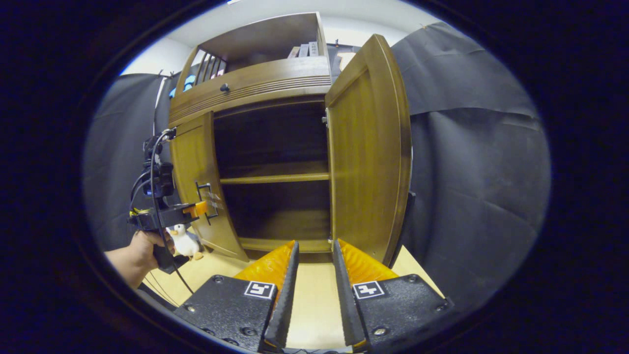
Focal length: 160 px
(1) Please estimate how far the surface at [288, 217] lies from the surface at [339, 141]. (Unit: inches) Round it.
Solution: About 22 in.
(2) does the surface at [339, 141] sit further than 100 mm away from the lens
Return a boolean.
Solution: True
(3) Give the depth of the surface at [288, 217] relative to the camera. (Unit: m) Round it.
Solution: About 0.73 m.
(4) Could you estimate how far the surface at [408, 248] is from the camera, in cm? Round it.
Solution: About 93 cm.
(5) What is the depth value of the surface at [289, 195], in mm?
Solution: About 776 mm.
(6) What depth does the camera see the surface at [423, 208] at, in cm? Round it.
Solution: About 79 cm.
